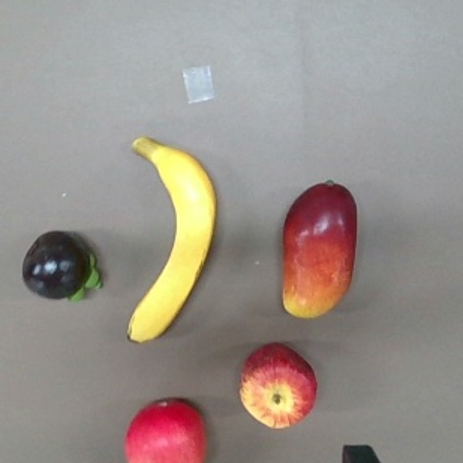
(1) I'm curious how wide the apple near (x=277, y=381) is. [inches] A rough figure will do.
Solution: 3 inches.
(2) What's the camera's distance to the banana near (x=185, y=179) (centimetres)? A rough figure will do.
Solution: 50 centimetres.
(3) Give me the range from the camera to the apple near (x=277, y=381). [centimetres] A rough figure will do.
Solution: 51 centimetres.
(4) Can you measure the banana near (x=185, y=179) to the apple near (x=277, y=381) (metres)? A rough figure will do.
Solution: 0.19 metres.
